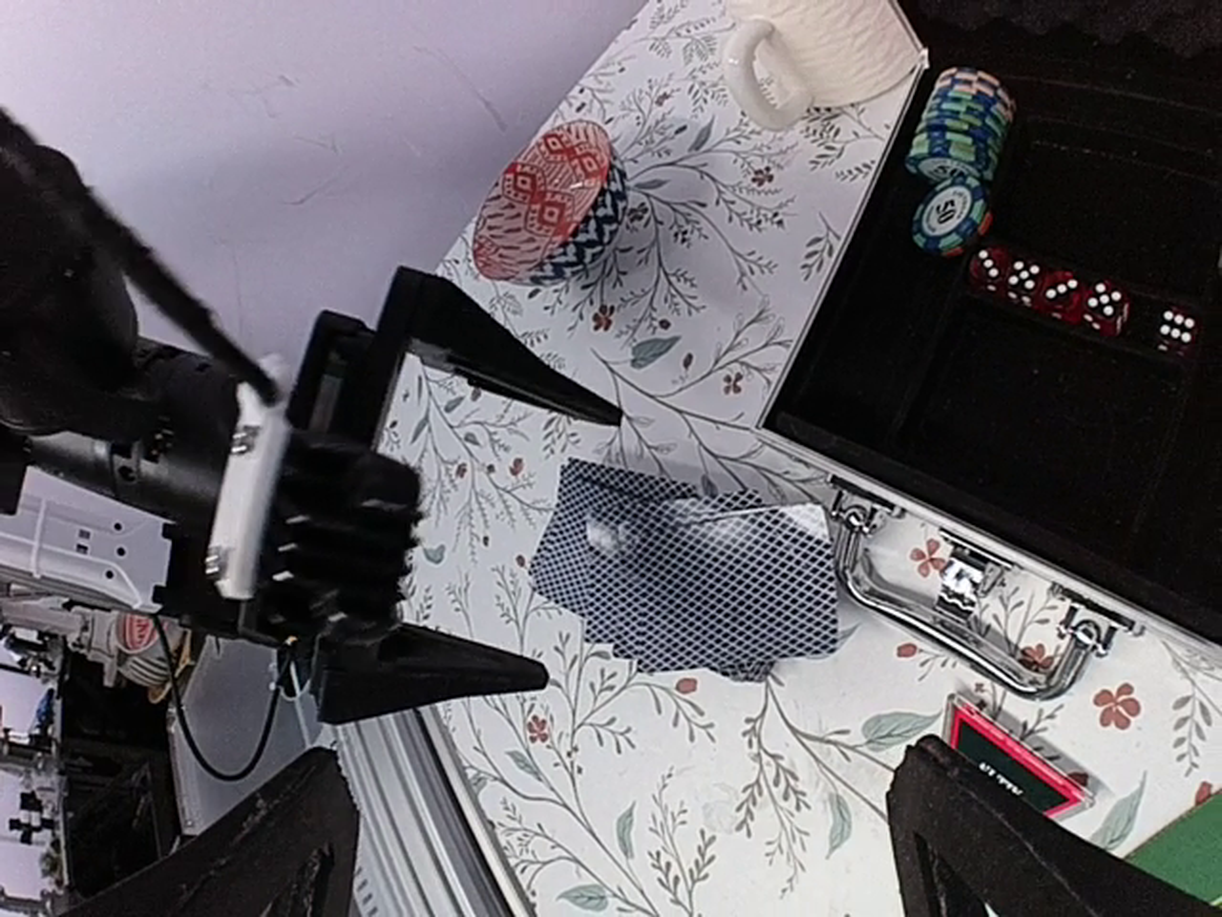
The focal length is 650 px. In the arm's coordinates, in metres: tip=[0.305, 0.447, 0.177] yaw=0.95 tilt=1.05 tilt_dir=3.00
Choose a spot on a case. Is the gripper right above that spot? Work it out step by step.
Case: pixel (1058, 447)
Spot straight below the gripper: (904, 735)
Gap right in the image ≈ 0.079 m
Gap up in the image ≈ 0.091 m
Image right, in the arm's axes = (cos(yaw), sin(yaw)) = (cos(0.95), sin(0.95)) = (0.582, 0.813)
Image up, in the arm's axes = (-sin(yaw), cos(yaw)) = (-0.813, 0.582)
Move = gap right · image right + gap up · image up = 0.079 · (0.582, 0.813) + 0.091 · (-0.813, 0.582) = (-0.028, 0.117) m
Goal = tip + move = (0.305, 0.447) + (-0.028, 0.117) = (0.277, 0.564) m
Length of the move = √((-0.028)² + 0.117²) = 0.120 m
Lined up (within 0.02 m)? 0.120 ≥ 0.02, so no
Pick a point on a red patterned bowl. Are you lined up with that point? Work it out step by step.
Red patterned bowl: pixel (554, 211)
Spot straight below the gripper: (904, 735)
Gap right in the image ≈ -0.162 m
Gap up in the image ≈ 0.343 m
Image right, in the arm's axes = (cos(yaw), sin(yaw)) = (cos(0.95), sin(0.95)) = (0.582, 0.813)
Image up, in the arm's axes = (-sin(yaw), cos(yaw)) = (-0.813, 0.582)
Move = gap right · image right + gap up · image up = -0.162 · (0.582, 0.813) + 0.343 · (-0.813, 0.582) = (-0.373, 0.068) m
Goal = tip + move = (0.305, 0.447) + (-0.373, 0.068) = (-0.068, 0.515) m
Length of the move = √((-0.373)² + 0.068²) = 0.379 m
Lined up (within 0.02 m)? 0.379 ≥ 0.02, so no
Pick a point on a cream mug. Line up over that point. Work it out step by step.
Cream mug: pixel (829, 52)
Spot straight below the gripper: (904, 735)
Gap right in the image ≈ 0.052 m (measured parallel to the ground, though from here the point appears left of the landing spot)
Gap up in the image ≈ 0.309 m
Image right, in the arm's axes = (cos(yaw), sin(yaw)) = (cos(0.95), sin(0.95)) = (0.582, 0.813)
Image up, in the arm's axes = (-sin(yaw), cos(yaw)) = (-0.813, 0.582)
Move = gap right · image right + gap up · image up = 0.052 · (0.582, 0.813) + 0.309 · (-0.813, 0.582) = (-0.221, 0.222) m
Goal = tip + move = (0.305, 0.447) + (-0.221, 0.222) = (0.084, 0.669) m
Length of the move = √((-0.221)² + 0.222²) = 0.313 m
Lined up to begin with (within 0.02 m)? 0.313 ≥ 0.02, so no
